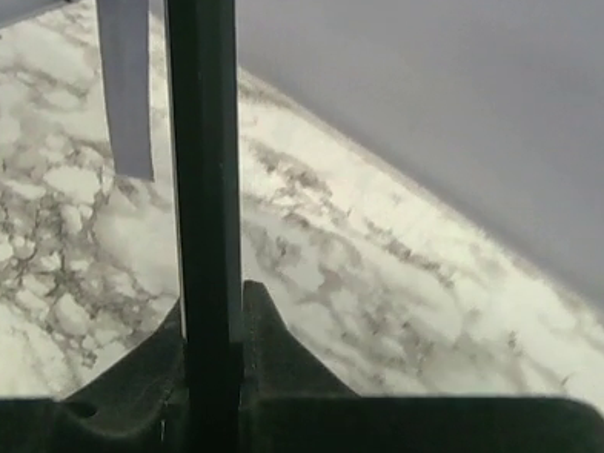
[request] Pick the farther one: pixel (355, 5) or pixel (14, 286). Answer in a sentence.
[reply] The farther one is pixel (355, 5).
[request] What depth does the camera see pixel (546, 112) at? (in centimeters) Tell me briefly.
[reply] Depth: 51.7 cm.
[request] Can you see whether pixel (561, 244) or pixel (286, 66) is farther from the camera? Answer in a sentence.
[reply] It's pixel (286, 66).
[request] I want to know how far pixel (483, 361) is from the camera. (in centimeters) Answer in a sentence.
[reply] I'd say 50.8 cm.
